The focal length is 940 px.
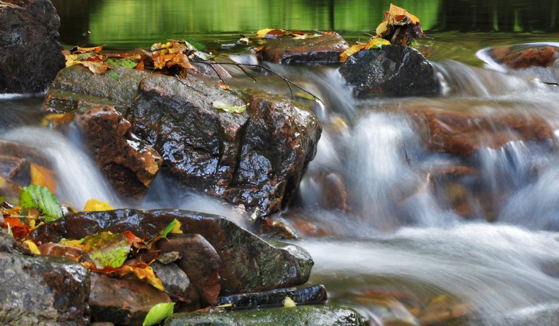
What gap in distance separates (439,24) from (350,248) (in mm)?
4954

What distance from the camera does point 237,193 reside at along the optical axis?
4.69m

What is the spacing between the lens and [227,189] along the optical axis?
4697 millimetres

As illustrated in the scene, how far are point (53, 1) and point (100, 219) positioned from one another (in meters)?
8.04

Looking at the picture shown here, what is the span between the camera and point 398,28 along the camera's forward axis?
23.1 ft

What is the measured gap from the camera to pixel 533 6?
10.5 metres

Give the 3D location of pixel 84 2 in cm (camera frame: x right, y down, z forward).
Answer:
(-227, -187, 1117)

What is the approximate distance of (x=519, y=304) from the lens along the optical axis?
12.8ft

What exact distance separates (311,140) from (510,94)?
209 centimetres

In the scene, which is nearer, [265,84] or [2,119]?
[2,119]

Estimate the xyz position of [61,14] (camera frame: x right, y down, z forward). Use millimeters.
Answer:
(-2275, -1561, 10026)

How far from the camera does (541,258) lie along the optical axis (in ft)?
14.7

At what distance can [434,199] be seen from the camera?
5.14 metres

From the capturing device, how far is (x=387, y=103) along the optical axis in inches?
231

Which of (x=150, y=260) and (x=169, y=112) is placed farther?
(x=169, y=112)

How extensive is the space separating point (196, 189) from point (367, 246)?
35.2 inches

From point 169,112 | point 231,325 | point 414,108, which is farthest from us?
point 414,108

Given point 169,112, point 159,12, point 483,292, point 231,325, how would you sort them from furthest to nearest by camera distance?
point 159,12, point 169,112, point 483,292, point 231,325

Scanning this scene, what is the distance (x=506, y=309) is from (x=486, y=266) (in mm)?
534

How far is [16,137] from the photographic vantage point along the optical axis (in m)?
4.83

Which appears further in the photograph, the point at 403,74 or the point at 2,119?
the point at 403,74

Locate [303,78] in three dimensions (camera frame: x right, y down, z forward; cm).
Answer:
(16, -55, 612)

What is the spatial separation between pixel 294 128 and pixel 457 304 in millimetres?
1367
